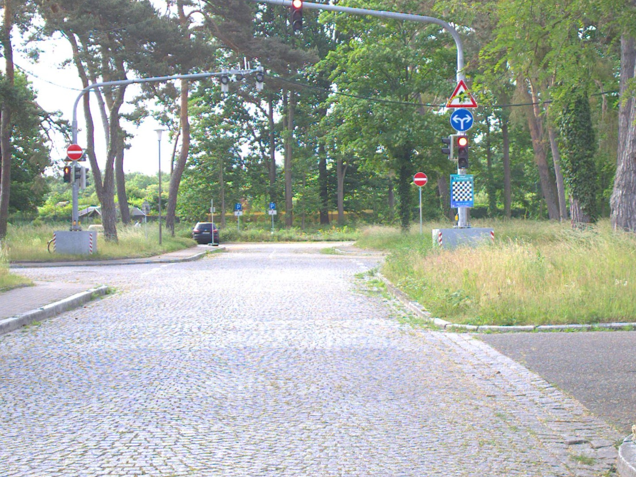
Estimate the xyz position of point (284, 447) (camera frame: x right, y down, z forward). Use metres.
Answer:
(-0.22, 1.36, 10.02)

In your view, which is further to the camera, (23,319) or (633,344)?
(23,319)

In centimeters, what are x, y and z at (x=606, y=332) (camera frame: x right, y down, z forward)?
(365, 118, 1947)

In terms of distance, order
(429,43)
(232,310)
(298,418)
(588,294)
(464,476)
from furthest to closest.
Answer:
(429,43) > (232,310) > (588,294) > (298,418) > (464,476)

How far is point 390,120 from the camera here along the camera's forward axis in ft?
219

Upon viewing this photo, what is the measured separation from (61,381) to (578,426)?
5.09 m

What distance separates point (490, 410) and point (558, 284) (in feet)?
40.2

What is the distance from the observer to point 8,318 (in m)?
22.2

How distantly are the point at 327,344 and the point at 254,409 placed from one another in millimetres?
5767

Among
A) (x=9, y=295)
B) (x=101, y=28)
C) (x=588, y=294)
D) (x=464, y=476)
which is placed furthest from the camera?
(x=101, y=28)

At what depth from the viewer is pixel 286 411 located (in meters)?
11.8

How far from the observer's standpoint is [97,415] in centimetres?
1155

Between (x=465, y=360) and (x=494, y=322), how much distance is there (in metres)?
4.77

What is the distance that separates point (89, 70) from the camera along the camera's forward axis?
57179mm

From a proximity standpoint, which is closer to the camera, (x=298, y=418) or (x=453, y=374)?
(x=298, y=418)

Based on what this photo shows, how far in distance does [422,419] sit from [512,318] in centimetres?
969

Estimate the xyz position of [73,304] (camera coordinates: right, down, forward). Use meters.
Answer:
(-4.22, 1.14, 26.38)

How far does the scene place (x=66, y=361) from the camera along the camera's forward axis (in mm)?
16045

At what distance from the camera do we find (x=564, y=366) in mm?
15281

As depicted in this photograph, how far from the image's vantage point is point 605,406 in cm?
1237

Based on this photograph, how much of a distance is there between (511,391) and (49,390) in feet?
13.4

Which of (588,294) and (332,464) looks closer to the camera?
(332,464)

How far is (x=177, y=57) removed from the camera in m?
61.9
